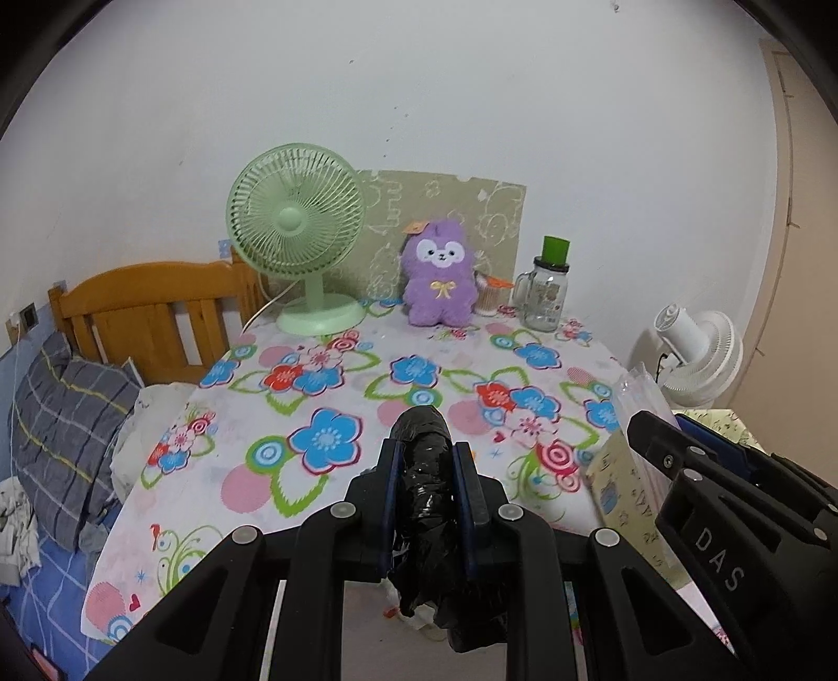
Q: The purple plush: how wide? Round it. Write numbers in words.
A: Thirteen centimetres
Q: From the camera's point of view, is the green fan or the wooden headboard farther away?
A: The wooden headboard
